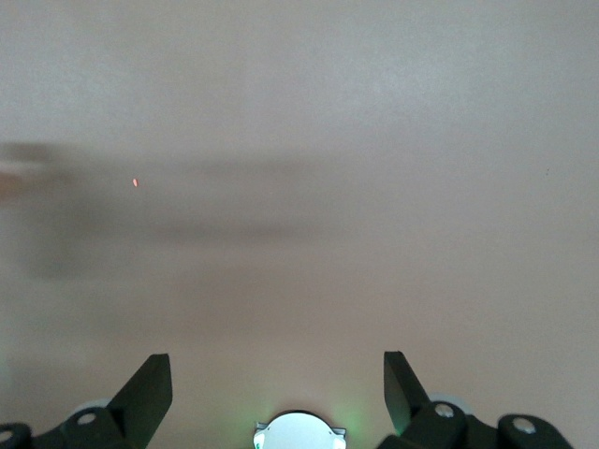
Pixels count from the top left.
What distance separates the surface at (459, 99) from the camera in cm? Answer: The camera's distance to the surface at (459, 99) comes out to 53.8 cm.
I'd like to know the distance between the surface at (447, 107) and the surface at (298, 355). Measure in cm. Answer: In the real scene, the surface at (447, 107) and the surface at (298, 355) are separated by 50.8 cm, point to point.
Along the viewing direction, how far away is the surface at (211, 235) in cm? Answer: Relative to the camera, the surface at (211, 235) sits at a depth of 63.5 cm.
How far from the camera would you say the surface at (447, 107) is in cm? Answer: Measured from the camera, the surface at (447, 107) is 54.2 cm away.
